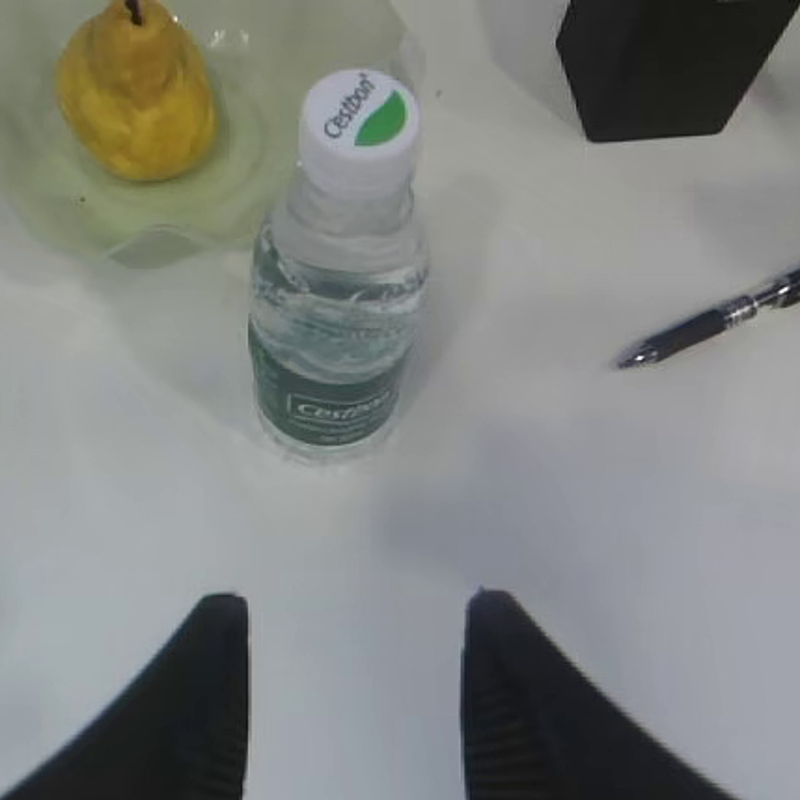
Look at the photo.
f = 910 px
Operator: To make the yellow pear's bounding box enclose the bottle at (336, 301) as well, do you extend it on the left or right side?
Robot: right
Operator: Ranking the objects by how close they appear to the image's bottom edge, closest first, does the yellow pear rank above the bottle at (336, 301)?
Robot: no
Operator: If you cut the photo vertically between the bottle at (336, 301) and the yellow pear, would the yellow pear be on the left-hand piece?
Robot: yes
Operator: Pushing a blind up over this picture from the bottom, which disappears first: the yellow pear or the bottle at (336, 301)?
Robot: the bottle
